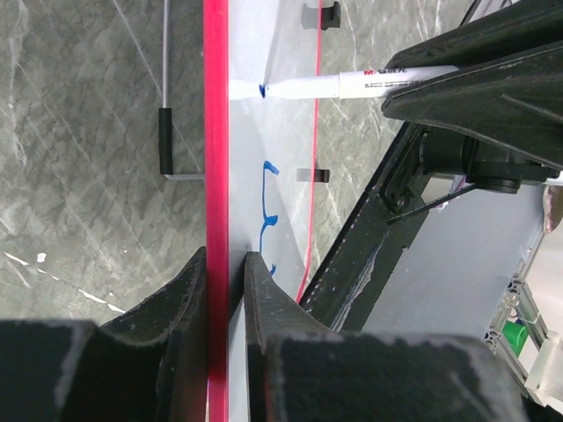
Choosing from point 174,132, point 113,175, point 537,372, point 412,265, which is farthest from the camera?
point 537,372

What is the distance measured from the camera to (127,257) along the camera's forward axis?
29.7 cm

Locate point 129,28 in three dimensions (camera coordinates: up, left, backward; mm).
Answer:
(134, 112, -269)

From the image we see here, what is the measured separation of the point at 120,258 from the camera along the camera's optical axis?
29.3cm

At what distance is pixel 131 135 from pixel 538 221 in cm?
88.5

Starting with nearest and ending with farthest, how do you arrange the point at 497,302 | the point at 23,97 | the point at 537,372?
the point at 23,97 < the point at 497,302 < the point at 537,372

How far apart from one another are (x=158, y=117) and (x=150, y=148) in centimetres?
2.5

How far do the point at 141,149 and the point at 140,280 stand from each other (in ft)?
0.355

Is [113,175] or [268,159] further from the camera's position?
[113,175]

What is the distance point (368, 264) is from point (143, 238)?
0.975 feet

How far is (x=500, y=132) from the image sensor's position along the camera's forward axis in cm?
15.0

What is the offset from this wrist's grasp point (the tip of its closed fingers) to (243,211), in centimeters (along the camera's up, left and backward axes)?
(1.8, -0.6, 1.4)

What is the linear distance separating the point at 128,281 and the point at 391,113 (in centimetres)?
24.5

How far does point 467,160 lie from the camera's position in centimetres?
46.5

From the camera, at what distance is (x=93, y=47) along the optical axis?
0.840 ft

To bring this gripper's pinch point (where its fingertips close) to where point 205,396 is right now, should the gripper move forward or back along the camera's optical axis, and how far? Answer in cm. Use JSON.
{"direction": "back", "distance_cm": 4.0}

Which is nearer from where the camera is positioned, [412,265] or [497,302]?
[412,265]

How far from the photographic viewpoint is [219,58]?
0.104 metres

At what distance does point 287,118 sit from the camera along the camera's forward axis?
0.216 metres

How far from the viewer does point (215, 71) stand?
10.4 centimetres

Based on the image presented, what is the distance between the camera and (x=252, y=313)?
0.278 feet

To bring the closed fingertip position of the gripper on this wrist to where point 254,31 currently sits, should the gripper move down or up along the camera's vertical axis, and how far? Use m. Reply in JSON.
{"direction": "up", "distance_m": 0.082}

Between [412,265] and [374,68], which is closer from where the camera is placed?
[374,68]

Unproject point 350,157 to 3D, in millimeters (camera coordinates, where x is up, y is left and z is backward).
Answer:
(61, -78, -446)

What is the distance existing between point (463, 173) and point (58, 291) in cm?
44.8

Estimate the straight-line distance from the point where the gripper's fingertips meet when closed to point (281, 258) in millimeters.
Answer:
85

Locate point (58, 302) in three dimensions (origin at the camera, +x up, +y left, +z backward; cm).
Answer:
(-6.9, 16.7, -26.9)
